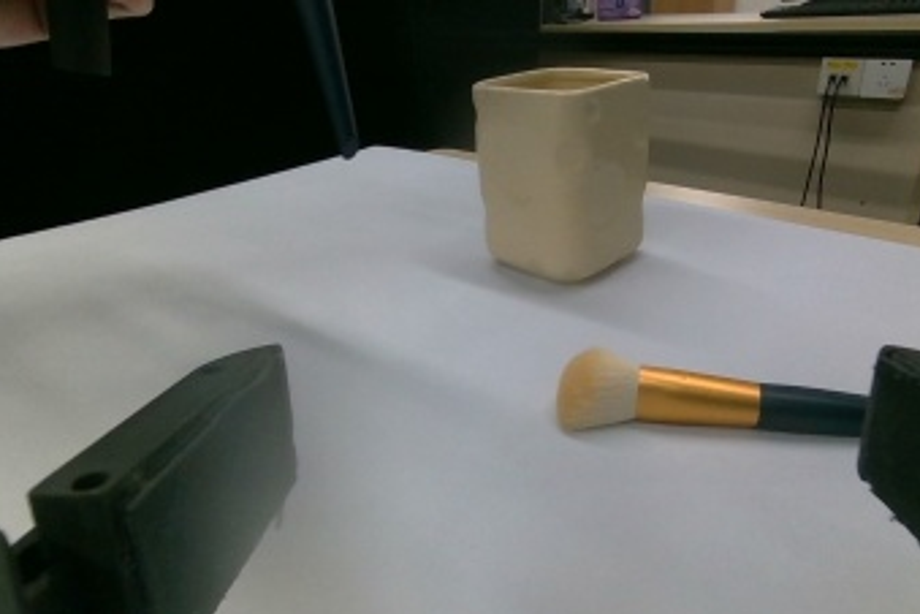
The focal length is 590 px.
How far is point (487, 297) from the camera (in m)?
0.34
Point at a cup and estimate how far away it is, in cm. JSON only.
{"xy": [563, 169], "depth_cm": 30.8}
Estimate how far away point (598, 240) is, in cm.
33.8
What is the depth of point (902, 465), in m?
0.08
